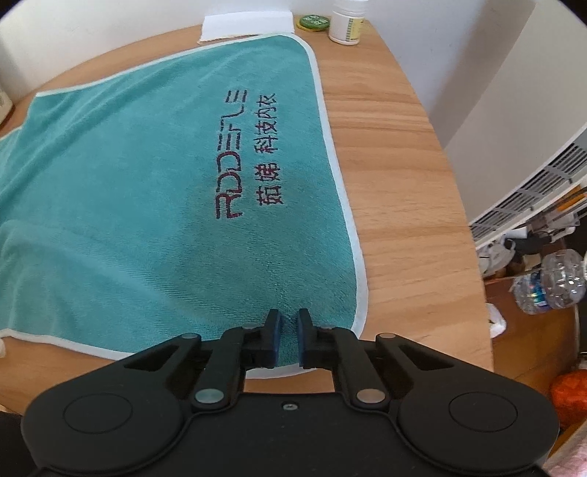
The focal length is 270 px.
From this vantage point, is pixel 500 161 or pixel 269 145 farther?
pixel 500 161

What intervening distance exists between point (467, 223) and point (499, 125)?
0.761ft

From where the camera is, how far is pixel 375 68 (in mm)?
247

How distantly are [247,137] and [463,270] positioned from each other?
0.204m

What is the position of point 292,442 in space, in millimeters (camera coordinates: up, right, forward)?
(-36, 1, 45)

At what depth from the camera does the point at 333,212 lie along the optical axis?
0.194 m

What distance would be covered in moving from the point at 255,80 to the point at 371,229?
183mm

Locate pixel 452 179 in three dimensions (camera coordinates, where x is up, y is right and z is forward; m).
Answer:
(0.067, 0.145, 0.209)

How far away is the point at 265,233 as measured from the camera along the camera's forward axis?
188mm

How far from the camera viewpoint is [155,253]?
183mm

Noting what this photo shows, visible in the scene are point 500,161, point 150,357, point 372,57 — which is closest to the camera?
point 150,357

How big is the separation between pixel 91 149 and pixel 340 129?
0.241m

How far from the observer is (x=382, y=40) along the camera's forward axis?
0.877ft

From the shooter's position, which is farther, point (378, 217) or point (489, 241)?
point (489, 241)

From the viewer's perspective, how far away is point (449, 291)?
183mm

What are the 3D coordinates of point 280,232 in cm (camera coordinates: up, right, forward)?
(1.6, -0.7, 18.9)

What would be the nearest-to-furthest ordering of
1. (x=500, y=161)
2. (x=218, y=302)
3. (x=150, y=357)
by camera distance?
1. (x=150, y=357)
2. (x=218, y=302)
3. (x=500, y=161)

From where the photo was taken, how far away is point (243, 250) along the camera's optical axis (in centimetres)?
18.5

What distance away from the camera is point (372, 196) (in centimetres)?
20.1

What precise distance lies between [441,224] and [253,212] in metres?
0.147

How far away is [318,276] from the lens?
0.181m

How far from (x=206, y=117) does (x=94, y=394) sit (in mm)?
232
